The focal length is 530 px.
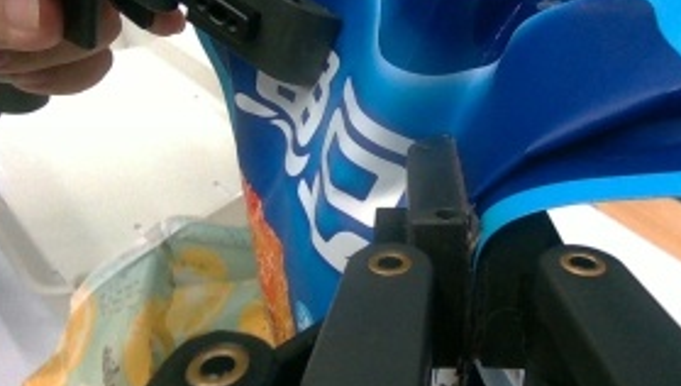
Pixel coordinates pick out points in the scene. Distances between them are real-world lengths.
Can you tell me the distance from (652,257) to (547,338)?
0.347 m

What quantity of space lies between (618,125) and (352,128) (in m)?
0.063

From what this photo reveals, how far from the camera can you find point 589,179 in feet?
0.260

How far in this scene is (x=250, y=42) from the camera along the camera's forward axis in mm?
127

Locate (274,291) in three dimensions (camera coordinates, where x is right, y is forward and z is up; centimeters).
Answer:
(-2.2, 18.7, -3.3)

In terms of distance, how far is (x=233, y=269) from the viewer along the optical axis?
0.260m

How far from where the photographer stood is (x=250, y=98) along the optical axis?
0.158 m

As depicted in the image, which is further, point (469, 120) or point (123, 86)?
point (123, 86)

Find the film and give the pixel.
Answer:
(569,96)

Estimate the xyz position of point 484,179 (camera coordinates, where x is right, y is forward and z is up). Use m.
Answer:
(0.026, 0.093, 0.002)

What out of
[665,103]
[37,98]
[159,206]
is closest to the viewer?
[665,103]

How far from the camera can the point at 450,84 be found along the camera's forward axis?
106mm

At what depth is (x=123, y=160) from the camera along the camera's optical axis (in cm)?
44.7

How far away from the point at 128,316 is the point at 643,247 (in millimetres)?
336

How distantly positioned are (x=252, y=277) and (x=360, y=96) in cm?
16.8

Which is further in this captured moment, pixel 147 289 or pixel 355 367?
pixel 147 289

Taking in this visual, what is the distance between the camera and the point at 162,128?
47.7 centimetres

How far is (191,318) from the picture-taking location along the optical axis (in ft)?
0.859
